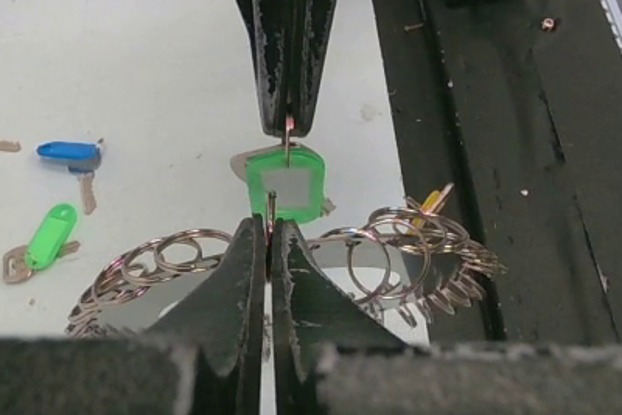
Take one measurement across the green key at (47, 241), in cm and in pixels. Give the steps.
Real size: about 4.8 cm
Edges: (31, 268), (70, 206)
Apparent size = sqrt((70 - 31)^2 + (268 - 206)^2) = 73 px
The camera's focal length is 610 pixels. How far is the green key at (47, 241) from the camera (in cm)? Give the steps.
Distance from the camera = focal length * real size / apparent size = 610 * 4.8 / 73 = 40.1 cm
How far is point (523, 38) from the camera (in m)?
0.43
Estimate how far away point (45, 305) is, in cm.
39.1
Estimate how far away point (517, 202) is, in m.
0.38
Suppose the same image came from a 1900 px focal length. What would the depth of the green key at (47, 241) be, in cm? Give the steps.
Distance from the camera = focal length * real size / apparent size = 1900 * 4.8 / 73 = 124.9 cm
